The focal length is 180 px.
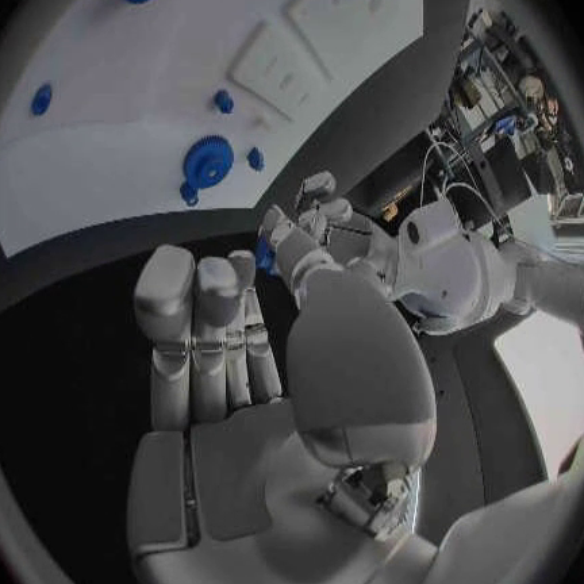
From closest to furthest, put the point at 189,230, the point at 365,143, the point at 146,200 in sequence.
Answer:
the point at 146,200, the point at 189,230, the point at 365,143

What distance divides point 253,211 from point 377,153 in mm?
392

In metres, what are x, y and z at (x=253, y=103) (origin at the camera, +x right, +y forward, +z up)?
(-0.038, 0.149, 0.160)

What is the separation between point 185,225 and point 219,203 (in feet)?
0.212

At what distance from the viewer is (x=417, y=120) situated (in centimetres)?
35.1

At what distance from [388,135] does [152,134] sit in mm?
511

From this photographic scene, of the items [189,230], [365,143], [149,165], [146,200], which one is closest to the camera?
[149,165]

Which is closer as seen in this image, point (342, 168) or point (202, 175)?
point (202, 175)

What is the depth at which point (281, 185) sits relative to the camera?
13.82 inches

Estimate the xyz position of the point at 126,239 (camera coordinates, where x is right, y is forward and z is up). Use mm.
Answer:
(-230, 184, 60)

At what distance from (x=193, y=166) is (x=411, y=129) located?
1.904 ft

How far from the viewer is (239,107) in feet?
0.477

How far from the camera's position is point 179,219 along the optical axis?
240 millimetres

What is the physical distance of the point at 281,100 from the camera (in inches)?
6.31

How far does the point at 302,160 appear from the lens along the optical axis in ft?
1.010

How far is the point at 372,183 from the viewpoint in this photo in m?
1.174

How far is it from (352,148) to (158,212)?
1.305 feet

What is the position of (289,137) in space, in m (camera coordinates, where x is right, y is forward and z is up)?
(-0.001, 0.229, 0.182)

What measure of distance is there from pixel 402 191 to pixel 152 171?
1468 millimetres

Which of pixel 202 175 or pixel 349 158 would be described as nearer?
pixel 202 175

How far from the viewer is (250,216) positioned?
0.390m

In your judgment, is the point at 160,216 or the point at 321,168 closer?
the point at 160,216

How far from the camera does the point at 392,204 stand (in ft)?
5.486
